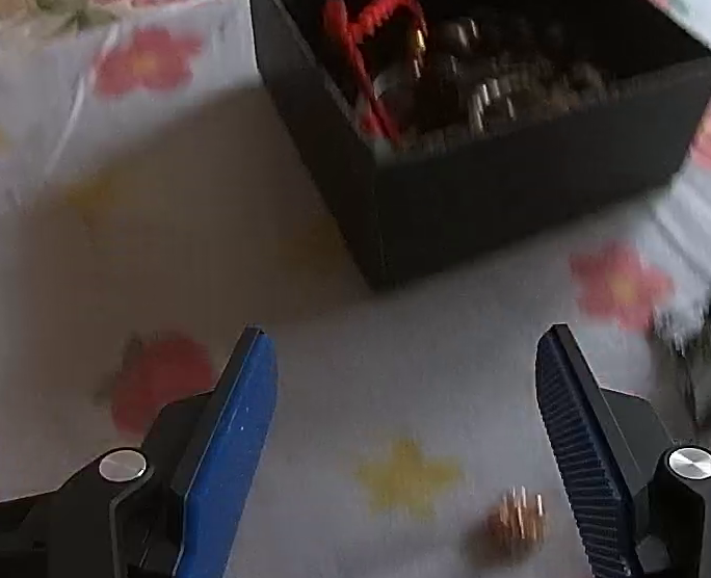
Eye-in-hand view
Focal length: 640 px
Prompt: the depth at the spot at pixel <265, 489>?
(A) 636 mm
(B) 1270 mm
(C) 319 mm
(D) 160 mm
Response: D

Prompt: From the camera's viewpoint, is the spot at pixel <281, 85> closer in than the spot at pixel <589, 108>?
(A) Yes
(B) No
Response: B

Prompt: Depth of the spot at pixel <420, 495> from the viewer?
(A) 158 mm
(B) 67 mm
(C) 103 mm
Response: A

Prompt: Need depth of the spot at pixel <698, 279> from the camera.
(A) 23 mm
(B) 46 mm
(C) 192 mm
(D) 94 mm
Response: C

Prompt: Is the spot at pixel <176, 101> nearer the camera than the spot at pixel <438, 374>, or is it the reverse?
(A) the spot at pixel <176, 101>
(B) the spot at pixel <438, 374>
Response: B

